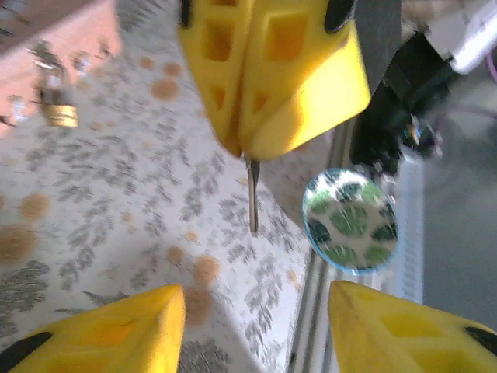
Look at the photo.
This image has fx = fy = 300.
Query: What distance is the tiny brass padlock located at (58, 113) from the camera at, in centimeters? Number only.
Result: 35.8
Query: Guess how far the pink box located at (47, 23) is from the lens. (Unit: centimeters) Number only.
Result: 32.9
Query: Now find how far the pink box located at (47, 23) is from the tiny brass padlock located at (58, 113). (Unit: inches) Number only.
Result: 3.8
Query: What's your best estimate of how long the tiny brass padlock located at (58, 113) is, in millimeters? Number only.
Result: 65
